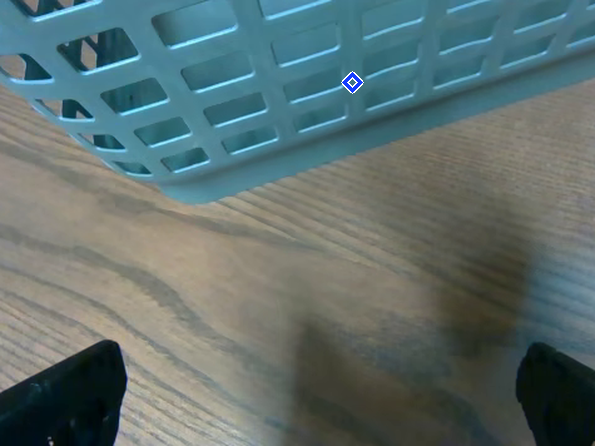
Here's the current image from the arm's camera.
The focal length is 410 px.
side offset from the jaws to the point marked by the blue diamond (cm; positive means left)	-1.5
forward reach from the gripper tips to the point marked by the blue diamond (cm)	11.5
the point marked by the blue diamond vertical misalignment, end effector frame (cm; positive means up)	+4.9
